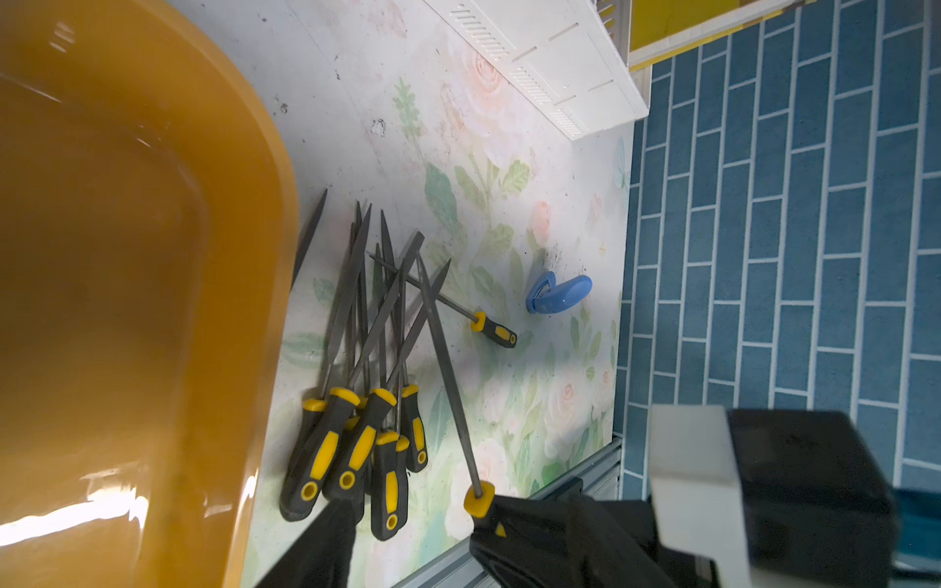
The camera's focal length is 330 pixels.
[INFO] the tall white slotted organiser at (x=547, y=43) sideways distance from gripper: Right: 7.3 centimeters.
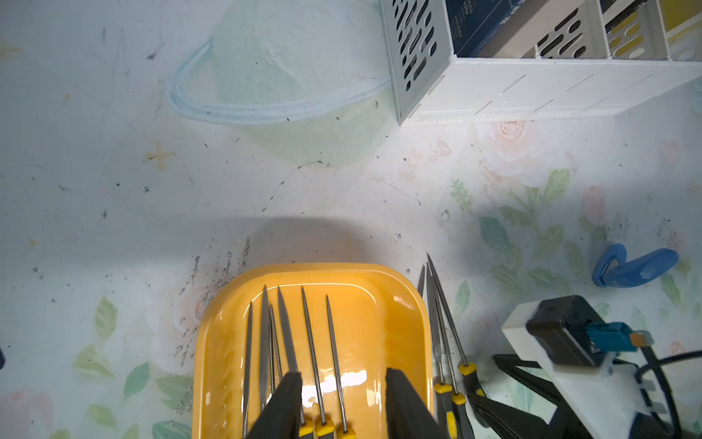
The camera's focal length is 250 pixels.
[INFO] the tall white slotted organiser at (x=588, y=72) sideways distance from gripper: Right: 22.6 centimeters.
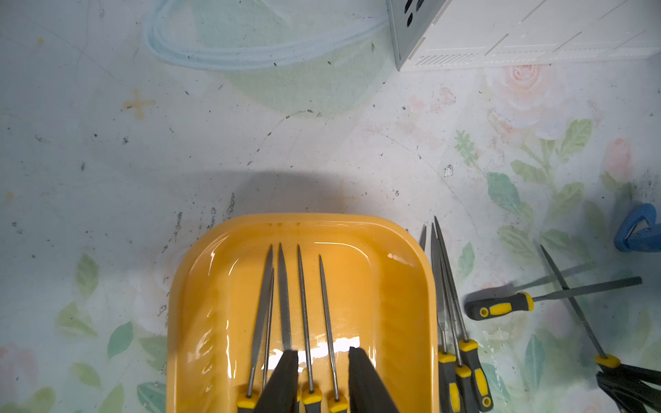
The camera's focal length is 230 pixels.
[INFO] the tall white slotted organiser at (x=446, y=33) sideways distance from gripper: Right: 10.1 centimeters.
